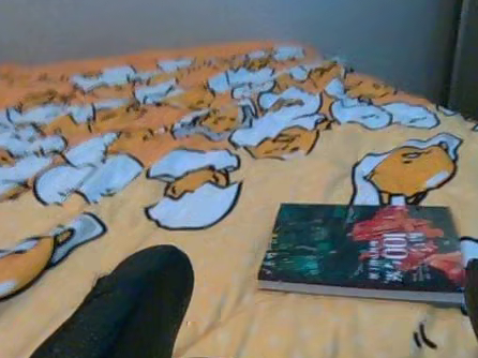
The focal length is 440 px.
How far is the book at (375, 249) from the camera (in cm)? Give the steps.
True size ≈ 19.7 cm
Opposite edges: (271, 241), (461, 257)
Size in pixels = √((461 - 271)² + (257 - 241)²) = 191 px
Depth = focal length · true size / size in pixels = 440 · 19.7 / 191 = 45.4 cm
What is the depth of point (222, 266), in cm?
45.9
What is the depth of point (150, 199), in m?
0.593
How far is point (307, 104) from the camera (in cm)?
86.3
